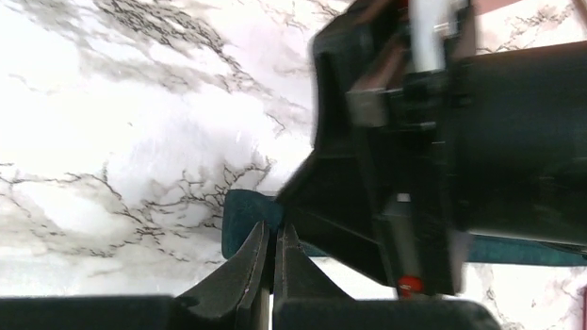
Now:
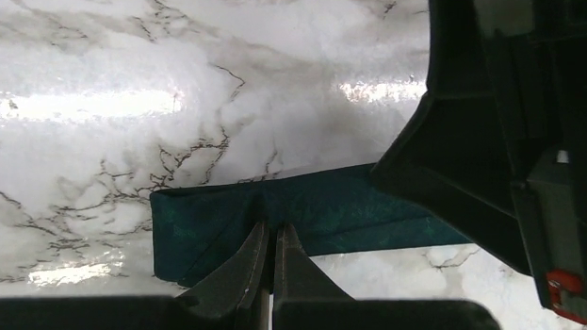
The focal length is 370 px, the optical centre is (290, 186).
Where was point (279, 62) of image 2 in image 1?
[307, 117]
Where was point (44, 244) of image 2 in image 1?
[132, 229]
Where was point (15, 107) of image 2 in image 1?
[131, 125]
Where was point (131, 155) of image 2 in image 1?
[204, 169]
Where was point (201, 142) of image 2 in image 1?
[252, 166]
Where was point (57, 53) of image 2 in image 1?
[165, 91]
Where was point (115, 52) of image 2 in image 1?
[204, 96]
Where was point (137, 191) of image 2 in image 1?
[204, 196]
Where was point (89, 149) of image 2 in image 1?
[176, 161]
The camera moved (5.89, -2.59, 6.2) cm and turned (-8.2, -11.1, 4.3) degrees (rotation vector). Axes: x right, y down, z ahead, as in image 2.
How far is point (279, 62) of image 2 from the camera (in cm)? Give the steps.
In image 1: (307, 117)
Lens distortion: small
With the camera's turn undone = (307, 117) rotated by (8.2, 11.1, -4.3) degrees = (375, 53)
Shift in x = 375 - 279 = 96 px
Pixels from centre = 375 - 290 = 85 px
Depth = (focal length · move right - pixels from centre · move ahead) / shift = (370 · 5.89 - 85 · 6.2) / 96 = (2179.3 - 527) / 96 = 1652.3 / 96 = 17.2 cm
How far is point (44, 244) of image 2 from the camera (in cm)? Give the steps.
In image 1: (132, 229)
Lens distortion: small
With the camera's turn undone = (132, 229) rotated by (8.2, 11.1, -4.3) degrees = (214, 183)
Shift in x = 214 - 44 = 170 px
Pixels from centre = 214 - 290 = -76 px
Depth = (focal length · move right - pixels from centre · move ahead) / shift = (370 · 5.89 - (-76) · 6.2) / 170 = (2179.3 - (-471.2)) / 170 = 2650.5 / 170 = 15.6 cm
